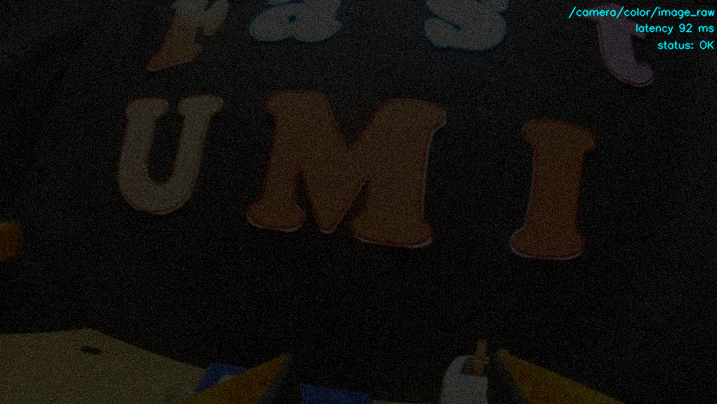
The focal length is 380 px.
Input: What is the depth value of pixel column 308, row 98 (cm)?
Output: 65.3
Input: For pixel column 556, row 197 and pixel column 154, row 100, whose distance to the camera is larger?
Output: pixel column 154, row 100
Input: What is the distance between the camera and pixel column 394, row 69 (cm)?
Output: 64.5
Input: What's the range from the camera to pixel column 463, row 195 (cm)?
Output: 59.0
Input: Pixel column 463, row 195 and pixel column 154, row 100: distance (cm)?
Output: 69.6
